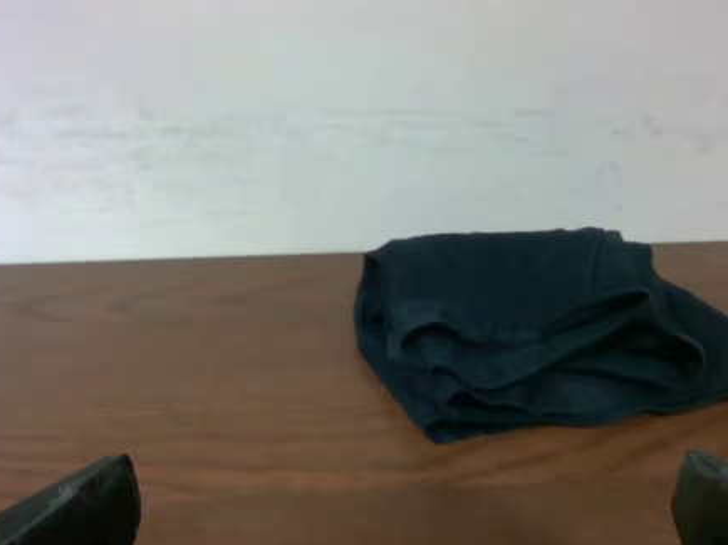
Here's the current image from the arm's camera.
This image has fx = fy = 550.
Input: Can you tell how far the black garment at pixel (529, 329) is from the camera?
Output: Close to 408 millimetres.
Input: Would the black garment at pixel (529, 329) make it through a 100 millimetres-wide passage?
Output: No.
